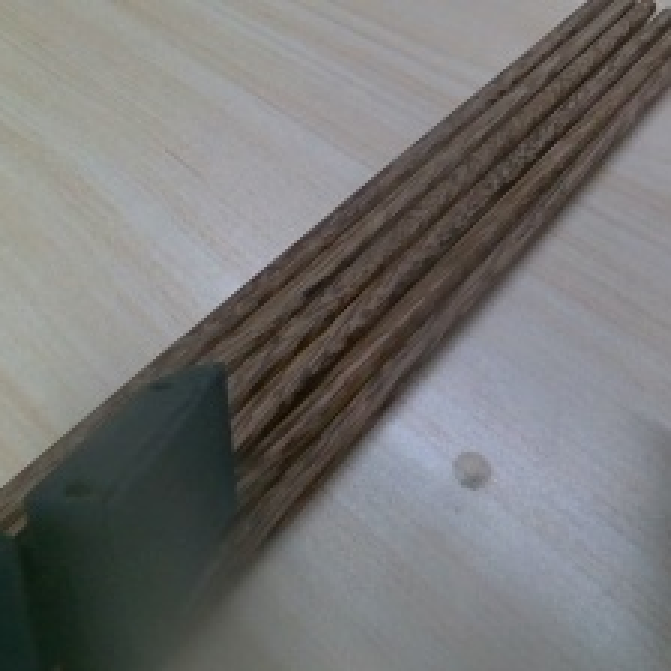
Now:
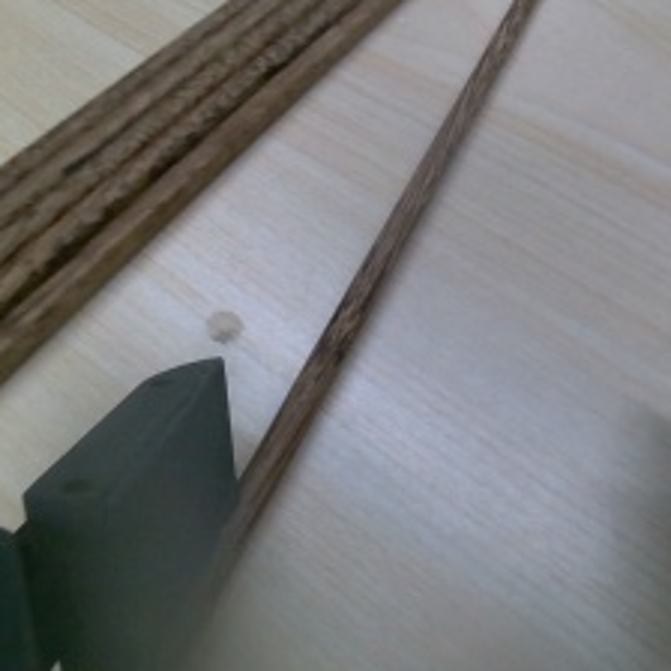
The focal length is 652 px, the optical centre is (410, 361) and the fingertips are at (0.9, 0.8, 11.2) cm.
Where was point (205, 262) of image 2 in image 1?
[449, 397]
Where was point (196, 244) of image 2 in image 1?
[445, 382]
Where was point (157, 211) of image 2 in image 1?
[394, 335]
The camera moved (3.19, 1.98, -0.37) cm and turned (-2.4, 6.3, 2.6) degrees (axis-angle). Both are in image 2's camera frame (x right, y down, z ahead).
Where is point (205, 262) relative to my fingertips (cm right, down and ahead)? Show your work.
Same point in image 1: (449, 397)
Lens distortion: small
With the camera's turn undone = (449, 397) rotated by (2.4, -6.3, -2.6) degrees = (378, 369)
Parallax in x = 378 − 205 = 173 px
Pixels from centre = 378 − 410 = -32 px
Depth = (focal length × move right − pixels from centre × move ahead) ÷ parallax = (652 × 3.19 − (-32) × (-0.37)) ÷ 173 = (2079.88 − 11.84) ÷ 173 = 2068.04 ÷ 173 = 12.0 cm
Right of the camera = (x − centre x) × depth ÷ focal length = (205 − 410) × 12.0 ÷ 652 = -3.8 cm
Down from the camera = (y − centre y) × depth ÷ focal length = (262 − 361) × 12.0 ÷ 652 = -1.8 cm
Offset = (right, down, depth) − fingertips = (-3.8, -1.8, 12.0) − (0.9, 0.8, 11.2) = (-4.7, -2.6, 0.8) cm
Between the fingers? no
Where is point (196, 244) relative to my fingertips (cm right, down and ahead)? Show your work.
Same point in image 1: (445, 382)
Lens distortion: small
With the camera's turn undone = (445, 382) rotated by (2.4, -6.3, -2.6) degrees = (374, 355)
Parallax in x = 374 − 196 = 178 px
Pixels from centre = 374 − 410 = -36 px
Depth = (focal length × move right − pixels from centre × move ahead) ÷ parallax = (652 × 3.19 − (-36) × (-0.37)) ÷ 178 = (2079.88 − 13.32) ÷ 178 = 2066.56 ÷ 178 = 11.6 cm
Right of the camera = (x − centre x) × depth ÷ focal length = (196 − 410) × 11.6 ÷ 652 = -3.8 cm
Down from the camera = (y − centre y) × depth ÷ focal length = (244 − 361) × 11.6 ÷ 652 = -2.1 cm
Offset = (right, down, depth) − fingertips = (-3.8, -2.1, 11.6) − (0.9, 0.8, 11.2) = (-4.7, -2.9, 0.4) cm
Between the fingers? no
